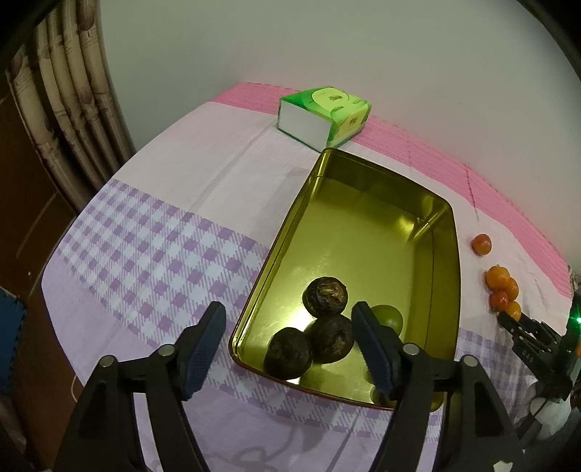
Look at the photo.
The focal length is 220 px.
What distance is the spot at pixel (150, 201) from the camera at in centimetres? It's about 23.4cm away.
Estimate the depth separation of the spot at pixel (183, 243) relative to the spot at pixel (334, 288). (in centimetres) Estimated 2.8cm.
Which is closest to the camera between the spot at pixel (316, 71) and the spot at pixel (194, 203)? That's the spot at pixel (194, 203).
